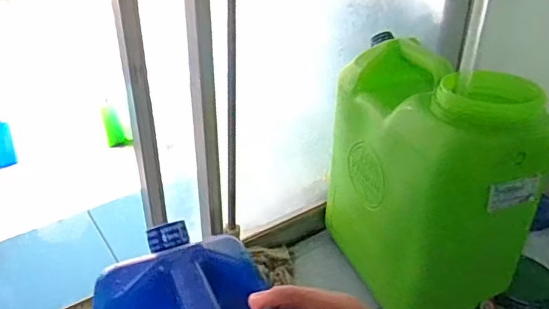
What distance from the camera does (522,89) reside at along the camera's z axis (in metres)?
0.663

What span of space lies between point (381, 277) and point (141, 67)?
51.8 cm

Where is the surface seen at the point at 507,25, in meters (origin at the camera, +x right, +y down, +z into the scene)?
(0.471, -0.276, 1.098)

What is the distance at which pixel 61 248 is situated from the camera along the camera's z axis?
0.952m

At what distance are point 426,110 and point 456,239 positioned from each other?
0.588ft

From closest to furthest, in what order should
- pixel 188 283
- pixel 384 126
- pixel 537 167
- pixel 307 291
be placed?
pixel 307 291
pixel 188 283
pixel 537 167
pixel 384 126

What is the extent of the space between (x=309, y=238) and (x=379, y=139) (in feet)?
1.072

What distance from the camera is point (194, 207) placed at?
852mm

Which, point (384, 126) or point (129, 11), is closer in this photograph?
point (129, 11)

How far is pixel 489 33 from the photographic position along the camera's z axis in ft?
3.700

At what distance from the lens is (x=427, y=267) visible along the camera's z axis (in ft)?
2.457

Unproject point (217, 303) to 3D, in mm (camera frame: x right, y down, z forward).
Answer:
(-46, 111, 366)

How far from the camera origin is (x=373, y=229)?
821 millimetres

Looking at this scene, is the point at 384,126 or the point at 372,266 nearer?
the point at 384,126

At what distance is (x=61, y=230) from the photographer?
0.991m

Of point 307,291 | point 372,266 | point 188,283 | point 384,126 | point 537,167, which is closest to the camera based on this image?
point 307,291

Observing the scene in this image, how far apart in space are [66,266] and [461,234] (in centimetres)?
70.4

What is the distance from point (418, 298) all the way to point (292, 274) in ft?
0.780

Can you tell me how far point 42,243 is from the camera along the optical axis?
0.957m

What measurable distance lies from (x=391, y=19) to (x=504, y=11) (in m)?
0.307

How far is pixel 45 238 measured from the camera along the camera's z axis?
3.187 ft

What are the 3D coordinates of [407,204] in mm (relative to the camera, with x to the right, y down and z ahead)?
(179, 68, 738)
